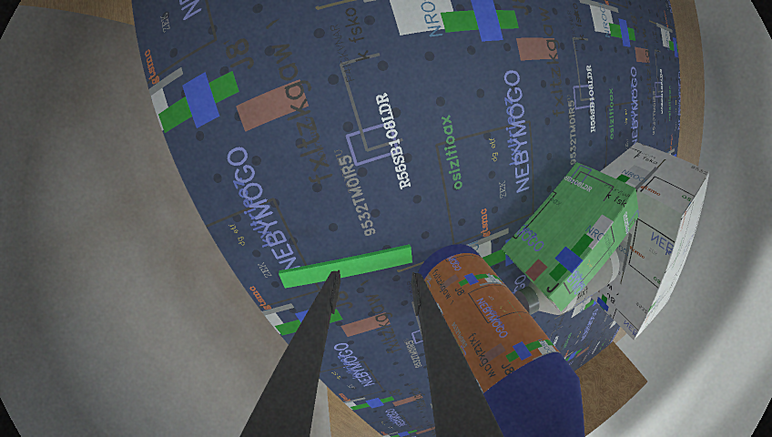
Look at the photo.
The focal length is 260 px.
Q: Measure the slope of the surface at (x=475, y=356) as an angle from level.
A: 90 degrees.
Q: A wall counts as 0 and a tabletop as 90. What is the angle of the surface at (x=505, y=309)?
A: 0 degrees.
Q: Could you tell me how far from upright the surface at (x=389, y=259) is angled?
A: 90 degrees.
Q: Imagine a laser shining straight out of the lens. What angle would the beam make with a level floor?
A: 62 degrees.
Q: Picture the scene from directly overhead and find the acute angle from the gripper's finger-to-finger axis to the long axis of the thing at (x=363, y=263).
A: 10 degrees.
